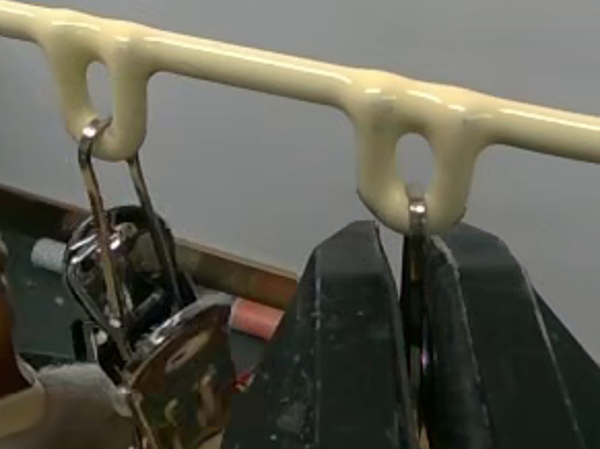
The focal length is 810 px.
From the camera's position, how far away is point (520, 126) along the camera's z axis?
91 millimetres

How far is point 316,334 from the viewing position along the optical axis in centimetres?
7.6

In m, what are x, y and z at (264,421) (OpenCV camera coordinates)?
(-0.003, 0.016, 0.069)

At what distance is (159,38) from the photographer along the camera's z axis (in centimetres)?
10.3

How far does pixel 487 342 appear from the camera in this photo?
7.3 cm

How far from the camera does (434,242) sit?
89 mm

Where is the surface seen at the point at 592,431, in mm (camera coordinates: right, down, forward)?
(24, 17, 66)

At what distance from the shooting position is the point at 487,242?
0.284 feet

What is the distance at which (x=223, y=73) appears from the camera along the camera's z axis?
10.4cm

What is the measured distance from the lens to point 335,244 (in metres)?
0.09

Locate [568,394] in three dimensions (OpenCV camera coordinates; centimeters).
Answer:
(2.3, 1.4, 6.8)

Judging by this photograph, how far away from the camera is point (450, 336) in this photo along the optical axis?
7.8 cm
